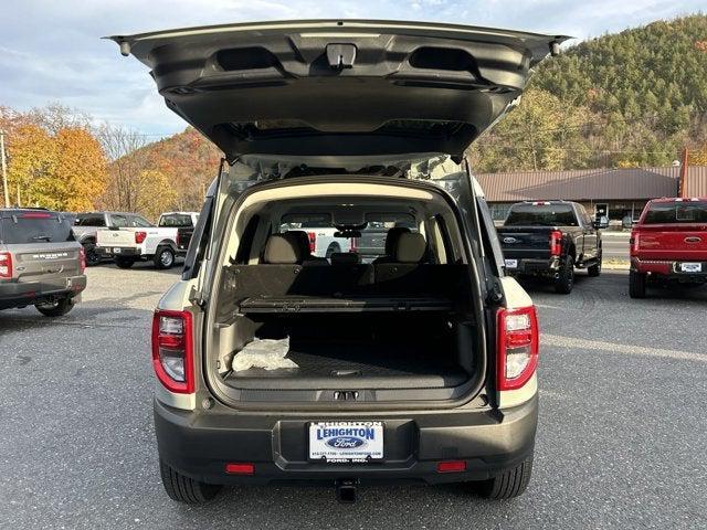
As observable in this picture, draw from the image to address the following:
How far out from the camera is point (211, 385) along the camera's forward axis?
249 cm

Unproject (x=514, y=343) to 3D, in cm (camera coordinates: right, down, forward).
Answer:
(76, 37, 247)

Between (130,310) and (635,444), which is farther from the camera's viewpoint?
(130,310)

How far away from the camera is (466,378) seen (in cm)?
261

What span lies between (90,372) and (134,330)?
203 cm

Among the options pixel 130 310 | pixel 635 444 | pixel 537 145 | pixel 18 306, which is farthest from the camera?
pixel 537 145

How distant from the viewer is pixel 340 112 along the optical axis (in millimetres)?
2689

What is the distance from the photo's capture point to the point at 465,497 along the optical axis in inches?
116

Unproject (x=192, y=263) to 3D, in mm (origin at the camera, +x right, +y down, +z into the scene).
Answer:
(-857, -9, 2787)

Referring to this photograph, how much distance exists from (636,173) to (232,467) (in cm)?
5020

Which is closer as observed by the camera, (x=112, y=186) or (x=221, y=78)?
(x=221, y=78)

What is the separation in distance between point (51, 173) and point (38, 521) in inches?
1274

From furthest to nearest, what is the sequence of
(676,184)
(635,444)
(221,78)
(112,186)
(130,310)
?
(676,184) → (112,186) → (130,310) → (635,444) → (221,78)

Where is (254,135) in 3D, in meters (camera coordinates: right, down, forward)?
(-0.60, -0.79, 3.18)

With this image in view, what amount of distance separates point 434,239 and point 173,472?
8.73 ft

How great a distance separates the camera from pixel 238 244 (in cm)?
353

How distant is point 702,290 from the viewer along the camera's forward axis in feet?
35.9

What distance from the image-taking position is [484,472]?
2.40 m

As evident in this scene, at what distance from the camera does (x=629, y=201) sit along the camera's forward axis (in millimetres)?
44188

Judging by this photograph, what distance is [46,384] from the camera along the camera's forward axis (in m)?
5.07

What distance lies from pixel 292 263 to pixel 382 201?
0.93 m

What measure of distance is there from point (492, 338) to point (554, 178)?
48392 mm

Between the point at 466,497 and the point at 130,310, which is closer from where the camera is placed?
the point at 466,497
